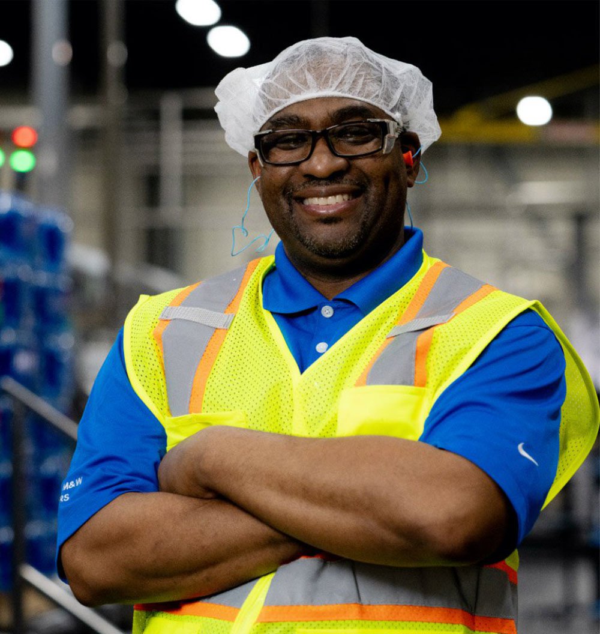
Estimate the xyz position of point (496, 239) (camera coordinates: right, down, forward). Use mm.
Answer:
(2396, -940, 11945)

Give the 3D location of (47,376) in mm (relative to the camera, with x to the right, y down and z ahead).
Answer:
(-1591, 376, 6164)

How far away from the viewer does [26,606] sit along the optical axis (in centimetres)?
525

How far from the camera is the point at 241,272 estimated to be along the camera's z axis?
6.02ft

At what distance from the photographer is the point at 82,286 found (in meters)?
8.16

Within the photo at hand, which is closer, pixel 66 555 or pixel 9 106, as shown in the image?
pixel 66 555

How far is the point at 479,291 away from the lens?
1640mm

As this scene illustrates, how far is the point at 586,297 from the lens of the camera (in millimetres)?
9961

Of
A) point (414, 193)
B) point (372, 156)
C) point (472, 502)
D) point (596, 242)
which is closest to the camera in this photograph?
point (472, 502)

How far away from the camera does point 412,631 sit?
1434mm

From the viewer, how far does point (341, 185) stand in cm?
168

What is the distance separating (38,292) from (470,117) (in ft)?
20.1

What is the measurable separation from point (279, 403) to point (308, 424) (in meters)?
0.06

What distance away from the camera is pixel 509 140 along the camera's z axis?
1129cm

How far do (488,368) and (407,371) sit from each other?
13 centimetres

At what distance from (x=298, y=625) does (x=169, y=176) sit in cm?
1053

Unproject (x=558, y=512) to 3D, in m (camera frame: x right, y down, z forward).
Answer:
(2.30, 1.74, 8.71)

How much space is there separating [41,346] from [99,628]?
256 centimetres

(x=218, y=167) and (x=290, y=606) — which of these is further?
(x=218, y=167)

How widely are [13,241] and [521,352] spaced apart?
4.56 metres

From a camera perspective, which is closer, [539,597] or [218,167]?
[539,597]

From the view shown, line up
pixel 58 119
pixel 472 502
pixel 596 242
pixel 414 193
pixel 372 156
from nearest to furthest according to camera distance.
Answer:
1. pixel 472 502
2. pixel 372 156
3. pixel 58 119
4. pixel 414 193
5. pixel 596 242

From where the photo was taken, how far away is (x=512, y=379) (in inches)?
57.6
